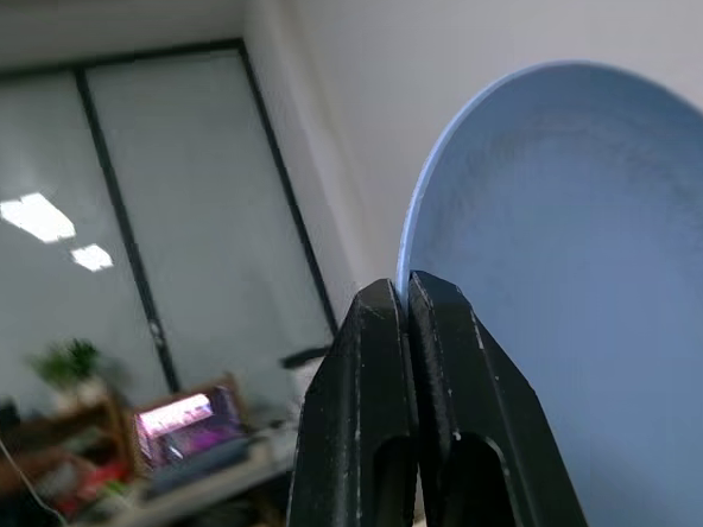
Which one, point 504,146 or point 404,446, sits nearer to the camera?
point 404,446

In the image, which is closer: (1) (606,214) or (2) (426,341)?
(2) (426,341)

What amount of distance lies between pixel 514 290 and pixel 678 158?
9.5cm

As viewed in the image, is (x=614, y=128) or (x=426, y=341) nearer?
(x=426, y=341)

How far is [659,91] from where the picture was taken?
16.2 centimetres

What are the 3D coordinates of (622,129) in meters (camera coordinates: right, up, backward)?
(0.095, 0.047, -0.161)

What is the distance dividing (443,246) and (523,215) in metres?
0.036

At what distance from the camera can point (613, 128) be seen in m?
0.159

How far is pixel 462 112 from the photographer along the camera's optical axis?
116 millimetres

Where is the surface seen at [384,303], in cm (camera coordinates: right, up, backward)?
(0.6, -0.7, -8.0)

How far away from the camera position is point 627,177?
0.163 meters

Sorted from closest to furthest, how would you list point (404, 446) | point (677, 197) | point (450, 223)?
point (404, 446)
point (450, 223)
point (677, 197)

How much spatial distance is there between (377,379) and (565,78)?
12.5 centimetres

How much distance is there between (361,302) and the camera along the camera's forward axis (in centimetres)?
8.0

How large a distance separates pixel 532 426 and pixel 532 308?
0.251ft

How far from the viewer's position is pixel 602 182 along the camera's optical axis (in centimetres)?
15.8

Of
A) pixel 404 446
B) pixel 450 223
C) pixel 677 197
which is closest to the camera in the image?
pixel 404 446

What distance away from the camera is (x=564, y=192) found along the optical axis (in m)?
0.150

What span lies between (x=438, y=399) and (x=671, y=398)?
11.5 cm

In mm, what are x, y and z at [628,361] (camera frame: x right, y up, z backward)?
(84, -30, -140)

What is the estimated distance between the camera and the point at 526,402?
6.5 centimetres

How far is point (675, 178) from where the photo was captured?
0.170 m

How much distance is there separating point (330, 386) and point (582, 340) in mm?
99
